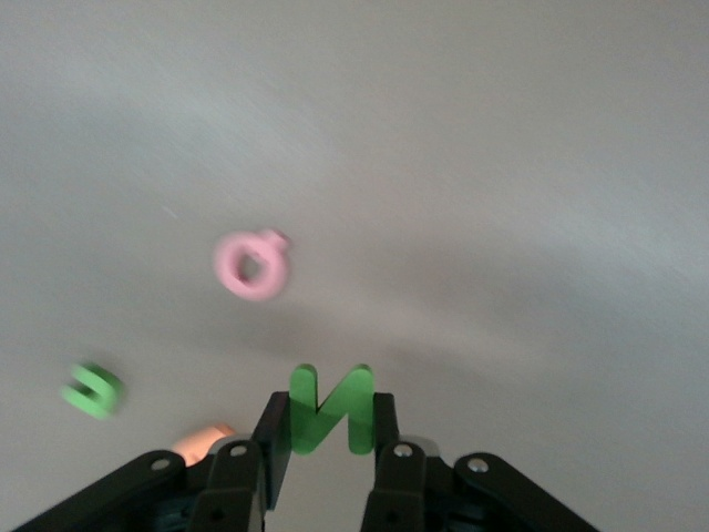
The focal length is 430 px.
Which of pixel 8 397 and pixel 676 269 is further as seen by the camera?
pixel 8 397

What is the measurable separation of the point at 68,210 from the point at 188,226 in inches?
2.63

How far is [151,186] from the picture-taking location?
0.224 metres

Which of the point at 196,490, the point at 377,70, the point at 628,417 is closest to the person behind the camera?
the point at 196,490

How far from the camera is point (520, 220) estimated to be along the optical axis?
21.8cm

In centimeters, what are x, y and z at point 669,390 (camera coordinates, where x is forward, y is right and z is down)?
(22.8, 16.7, 6.4)

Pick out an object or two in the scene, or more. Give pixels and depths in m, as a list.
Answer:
- orange letter (201,439): 0.238 m
- pink letter (252,263): 0.228 m

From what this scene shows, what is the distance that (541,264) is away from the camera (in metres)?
0.221

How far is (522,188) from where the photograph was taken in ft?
0.706

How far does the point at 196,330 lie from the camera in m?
0.236

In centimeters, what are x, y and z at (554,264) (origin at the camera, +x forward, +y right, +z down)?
(22.0, 10.1, -0.3)

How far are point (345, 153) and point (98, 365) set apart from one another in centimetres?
18.2

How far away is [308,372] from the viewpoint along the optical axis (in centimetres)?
14.6

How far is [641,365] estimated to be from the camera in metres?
0.227

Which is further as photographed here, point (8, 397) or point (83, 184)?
point (8, 397)

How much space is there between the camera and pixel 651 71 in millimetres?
204

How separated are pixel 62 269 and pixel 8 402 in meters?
0.089

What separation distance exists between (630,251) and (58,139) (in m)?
0.302
